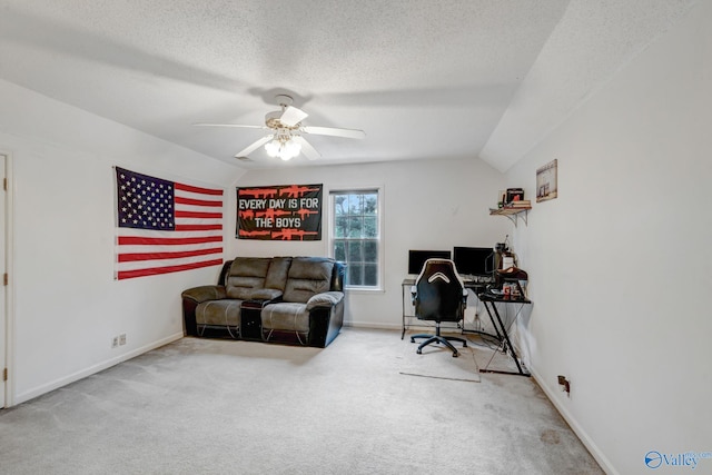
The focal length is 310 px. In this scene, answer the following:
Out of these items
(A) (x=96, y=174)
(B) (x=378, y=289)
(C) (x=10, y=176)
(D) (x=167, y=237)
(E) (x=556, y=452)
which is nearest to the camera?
(E) (x=556, y=452)

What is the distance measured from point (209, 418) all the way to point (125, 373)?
1.47 meters

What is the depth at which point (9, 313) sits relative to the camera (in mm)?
2510

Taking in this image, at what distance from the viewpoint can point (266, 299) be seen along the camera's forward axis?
4.18 metres

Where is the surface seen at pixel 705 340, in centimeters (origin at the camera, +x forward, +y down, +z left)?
(118, 40, -136)

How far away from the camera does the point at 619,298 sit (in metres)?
1.73

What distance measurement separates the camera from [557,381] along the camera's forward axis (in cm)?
249

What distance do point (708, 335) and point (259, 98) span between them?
295 cm

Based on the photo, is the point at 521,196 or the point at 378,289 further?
the point at 378,289

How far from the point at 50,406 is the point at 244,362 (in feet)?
5.10

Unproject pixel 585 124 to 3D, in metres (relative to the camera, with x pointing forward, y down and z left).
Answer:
(2.11, -0.78, -1.59)

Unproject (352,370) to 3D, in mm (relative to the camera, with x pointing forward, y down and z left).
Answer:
(3209, 1401, 41)

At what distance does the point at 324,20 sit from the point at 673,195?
185 cm

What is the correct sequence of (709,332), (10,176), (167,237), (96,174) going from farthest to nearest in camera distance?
(167,237) → (96,174) → (10,176) → (709,332)

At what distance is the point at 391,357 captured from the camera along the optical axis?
3.57m

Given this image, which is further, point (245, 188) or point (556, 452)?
point (245, 188)

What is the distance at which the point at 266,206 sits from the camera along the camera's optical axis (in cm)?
520

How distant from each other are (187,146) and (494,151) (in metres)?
3.88

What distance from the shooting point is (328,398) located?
2.65m

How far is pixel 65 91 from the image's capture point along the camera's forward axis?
7.88 ft

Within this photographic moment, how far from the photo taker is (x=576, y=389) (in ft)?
7.14

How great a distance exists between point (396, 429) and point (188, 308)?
10.9ft
